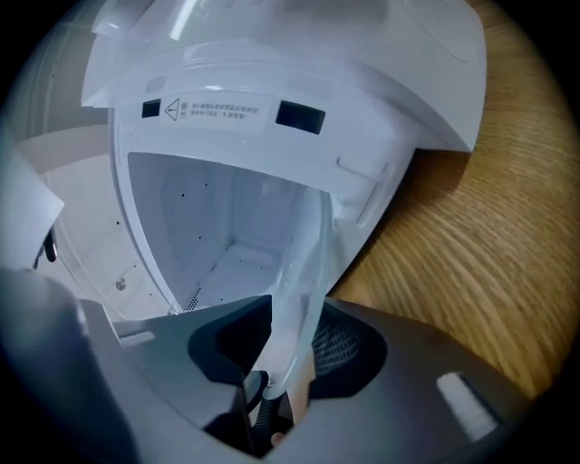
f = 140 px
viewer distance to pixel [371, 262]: 0.10 m
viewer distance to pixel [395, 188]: 0.07 m
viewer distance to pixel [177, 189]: 0.16 m
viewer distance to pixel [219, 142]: 0.06 m
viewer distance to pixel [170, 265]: 0.16 m
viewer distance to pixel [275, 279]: 0.34 m
